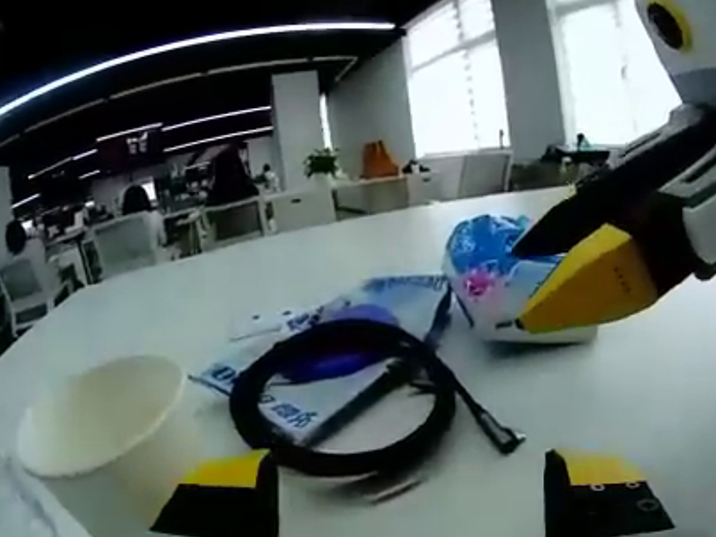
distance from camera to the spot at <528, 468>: 0.14 m
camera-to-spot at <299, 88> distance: 5.04 m
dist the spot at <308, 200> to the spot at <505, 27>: 2.40 m
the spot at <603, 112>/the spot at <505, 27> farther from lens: The spot at <505, 27>
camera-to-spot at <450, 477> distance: 0.15 m
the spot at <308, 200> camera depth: 3.33 m
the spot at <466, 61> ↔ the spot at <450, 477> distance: 4.08 m
